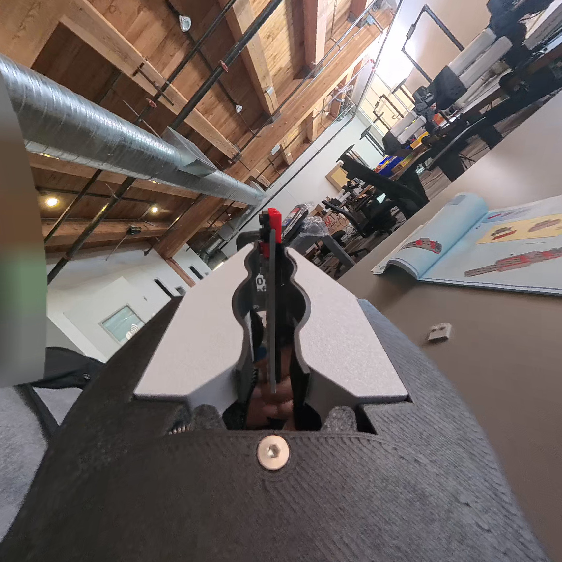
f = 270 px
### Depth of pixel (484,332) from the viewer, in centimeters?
20.6 cm.

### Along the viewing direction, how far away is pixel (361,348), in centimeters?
7.9 cm.

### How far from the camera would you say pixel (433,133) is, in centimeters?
155.7 cm.

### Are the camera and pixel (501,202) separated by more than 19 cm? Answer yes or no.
Yes.

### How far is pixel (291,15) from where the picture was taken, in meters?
3.741 m.

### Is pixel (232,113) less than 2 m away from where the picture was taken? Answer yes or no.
No.

